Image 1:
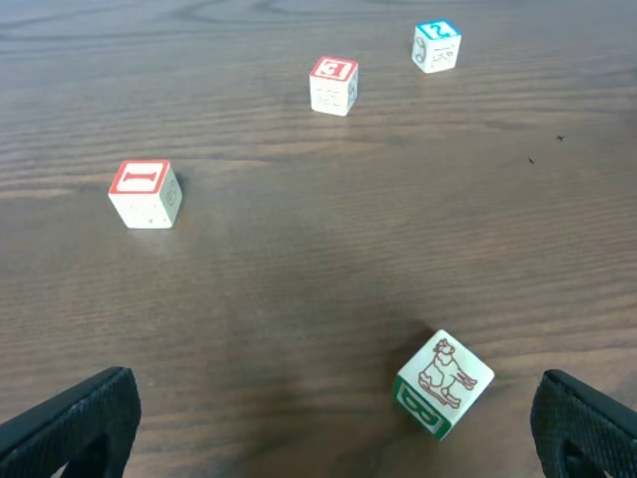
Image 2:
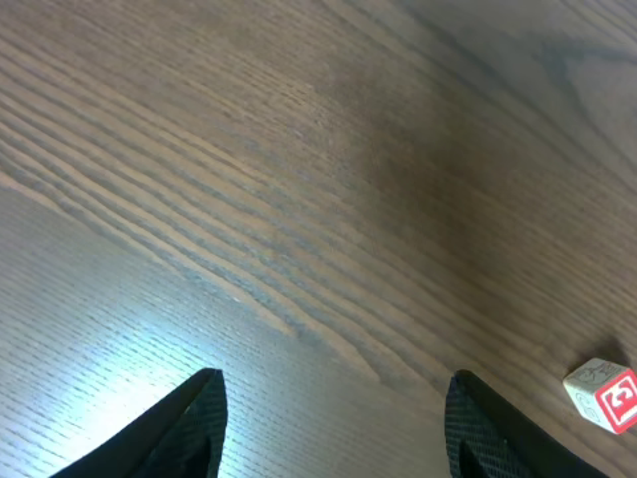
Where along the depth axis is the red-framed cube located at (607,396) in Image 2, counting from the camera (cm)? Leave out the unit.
25.1
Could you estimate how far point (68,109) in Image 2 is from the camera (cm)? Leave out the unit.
26.4
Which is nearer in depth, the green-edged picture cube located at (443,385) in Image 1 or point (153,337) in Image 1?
green-edged picture cube located at (443,385) in Image 1
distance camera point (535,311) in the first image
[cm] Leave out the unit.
22.8
